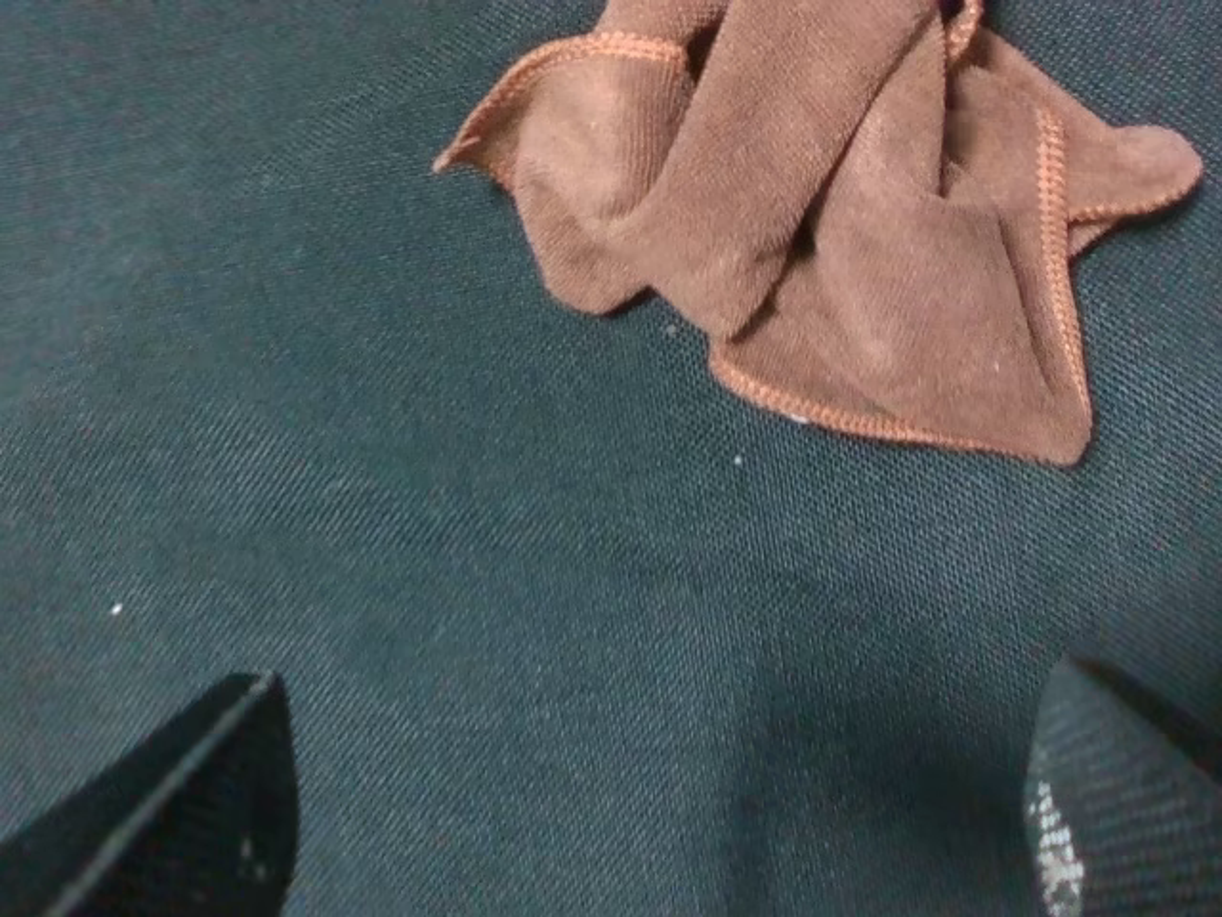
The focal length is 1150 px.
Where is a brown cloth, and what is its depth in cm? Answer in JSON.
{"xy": [841, 230], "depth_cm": 25.5}
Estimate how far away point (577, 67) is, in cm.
25.6
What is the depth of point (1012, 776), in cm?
30.0
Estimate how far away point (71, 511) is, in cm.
32.2
